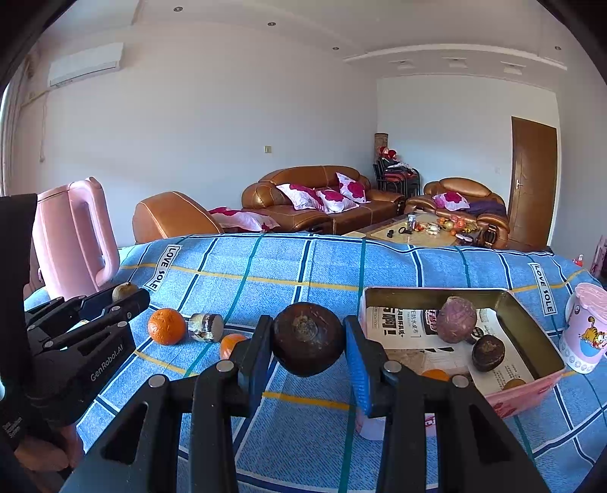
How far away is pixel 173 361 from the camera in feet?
0.662

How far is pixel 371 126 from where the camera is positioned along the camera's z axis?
12.208ft

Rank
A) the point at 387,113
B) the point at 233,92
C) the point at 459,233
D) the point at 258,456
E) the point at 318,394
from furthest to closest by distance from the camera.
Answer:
the point at 387,113, the point at 233,92, the point at 459,233, the point at 318,394, the point at 258,456

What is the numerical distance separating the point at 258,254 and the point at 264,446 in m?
0.258

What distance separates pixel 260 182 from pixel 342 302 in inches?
97.02

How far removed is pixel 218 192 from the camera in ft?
7.474

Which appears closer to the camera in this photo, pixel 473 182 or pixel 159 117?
pixel 159 117

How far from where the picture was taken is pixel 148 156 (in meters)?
1.638

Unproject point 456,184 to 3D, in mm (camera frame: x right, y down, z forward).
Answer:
(2352, -1204, 2951)

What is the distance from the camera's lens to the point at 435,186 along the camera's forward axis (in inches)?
125.26

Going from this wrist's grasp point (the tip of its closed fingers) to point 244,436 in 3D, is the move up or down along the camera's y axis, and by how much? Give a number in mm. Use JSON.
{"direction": "down", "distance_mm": 94}

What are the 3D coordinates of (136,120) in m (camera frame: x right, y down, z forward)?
(-1.558, -1.295, 1.419)

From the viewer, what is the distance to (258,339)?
91 millimetres

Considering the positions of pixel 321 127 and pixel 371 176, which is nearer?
pixel 321 127

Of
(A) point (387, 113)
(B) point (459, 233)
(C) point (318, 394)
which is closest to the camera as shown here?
(C) point (318, 394)

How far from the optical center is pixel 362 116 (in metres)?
3.495

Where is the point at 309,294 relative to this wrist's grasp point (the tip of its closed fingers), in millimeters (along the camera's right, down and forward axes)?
(3, 5, 164)

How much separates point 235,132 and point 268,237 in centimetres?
238.4

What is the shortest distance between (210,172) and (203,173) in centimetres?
7.2

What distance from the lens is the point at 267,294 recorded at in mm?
298

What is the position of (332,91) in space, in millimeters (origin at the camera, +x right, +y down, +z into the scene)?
(410, -2634, 2909)

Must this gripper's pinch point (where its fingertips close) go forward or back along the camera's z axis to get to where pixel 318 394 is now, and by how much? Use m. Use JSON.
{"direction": "forward", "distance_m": 0.045}

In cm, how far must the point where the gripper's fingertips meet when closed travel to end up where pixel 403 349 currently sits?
14.3

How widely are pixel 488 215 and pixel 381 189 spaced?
72.80 inches

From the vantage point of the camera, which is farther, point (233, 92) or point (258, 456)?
point (233, 92)

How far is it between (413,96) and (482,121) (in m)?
1.354

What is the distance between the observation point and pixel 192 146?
192.0cm
